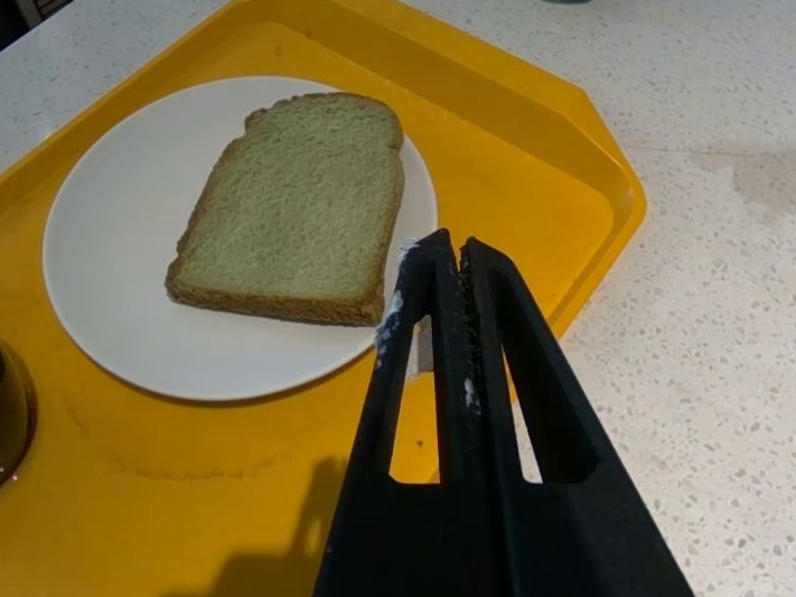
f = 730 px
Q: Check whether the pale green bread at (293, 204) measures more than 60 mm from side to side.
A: yep
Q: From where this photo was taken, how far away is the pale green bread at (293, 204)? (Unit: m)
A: 0.366 m
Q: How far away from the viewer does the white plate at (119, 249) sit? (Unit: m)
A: 0.375 m
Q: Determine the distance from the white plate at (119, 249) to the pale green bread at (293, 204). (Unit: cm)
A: 9.4 cm
